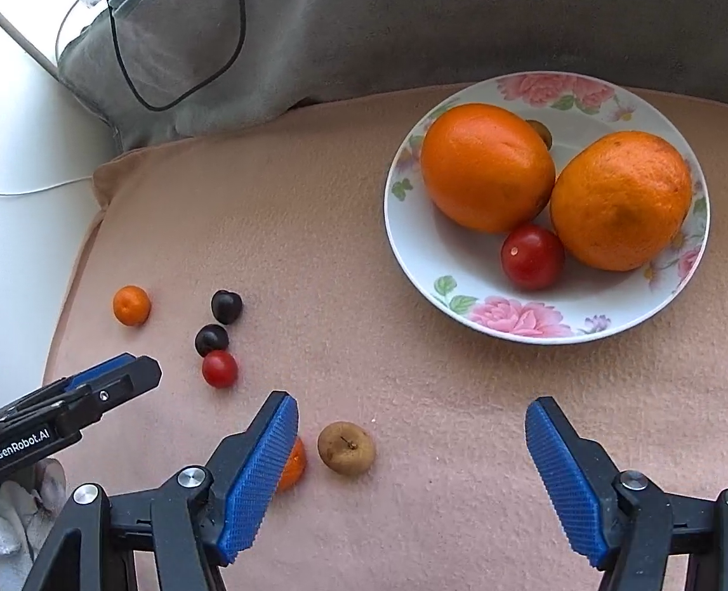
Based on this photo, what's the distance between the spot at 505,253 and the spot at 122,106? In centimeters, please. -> Around 46.2 cm
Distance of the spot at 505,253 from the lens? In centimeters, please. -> Around 17.6 cm
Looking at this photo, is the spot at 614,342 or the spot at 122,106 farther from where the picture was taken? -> The spot at 122,106
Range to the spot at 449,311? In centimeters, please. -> Around 17.5 cm
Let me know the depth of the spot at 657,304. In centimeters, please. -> Around 13.4 cm
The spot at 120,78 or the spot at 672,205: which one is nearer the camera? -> The spot at 672,205
